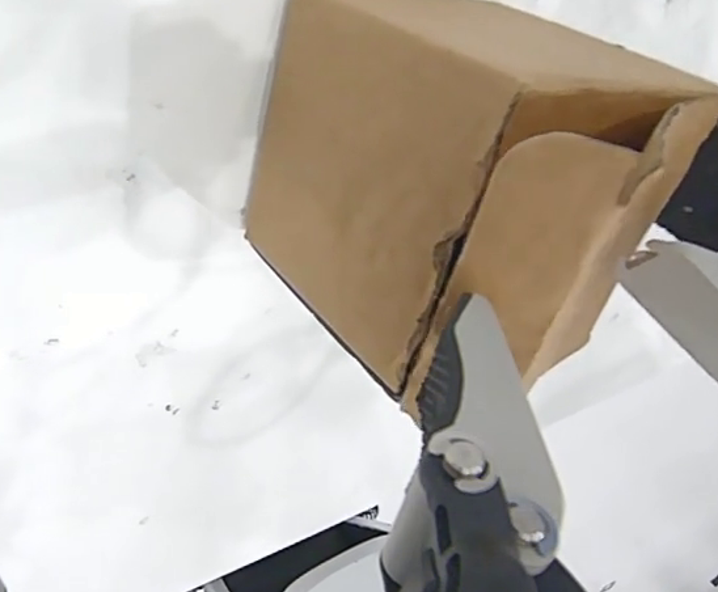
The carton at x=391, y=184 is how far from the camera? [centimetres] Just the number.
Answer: 15.0
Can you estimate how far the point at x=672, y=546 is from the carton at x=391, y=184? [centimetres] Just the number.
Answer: 535.3
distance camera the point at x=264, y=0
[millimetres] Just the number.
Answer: 171
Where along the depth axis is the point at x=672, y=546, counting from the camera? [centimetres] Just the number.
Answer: 474.7
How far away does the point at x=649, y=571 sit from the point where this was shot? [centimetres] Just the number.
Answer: 485.6
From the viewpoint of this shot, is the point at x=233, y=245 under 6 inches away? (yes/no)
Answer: No
